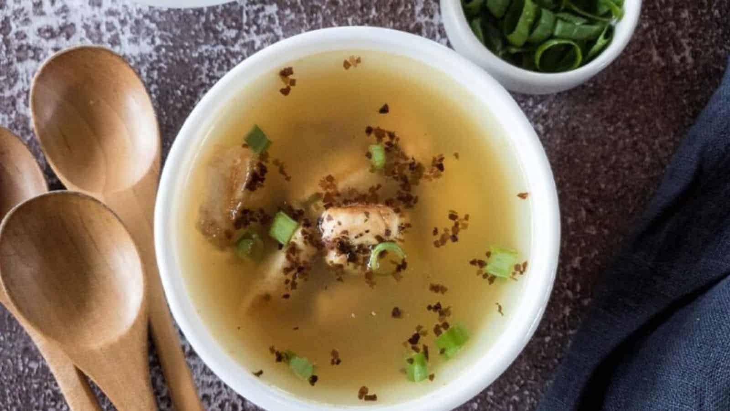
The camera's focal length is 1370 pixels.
Using depth, how far is the chicken piece at (225, 192) from the wooden spoon bowl at (95, 119), in centimeters? Format: JSON Answer: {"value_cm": 5.7}
What's the distance between the clear broth at (351, 302) and the spot at pixel (475, 343), in centimeters? Format: JSON Answer: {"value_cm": 5.0}
please estimate depth for the clear broth
Use centimeters. Format: JSON Answer: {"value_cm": 52.6}
I want to know how far the wooden spoon bowl at (95, 119) is from the camera. Use centimeters. Format: JSON Answer: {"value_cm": 52.4}
Is the spot at pixel (353, 255) out past 100 cm from the camera? Format: JSON Answer: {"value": false}
How far does the camera sit from the spot at pixel (333, 171), in centimeters? Format: JSON Answer: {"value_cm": 52.8}
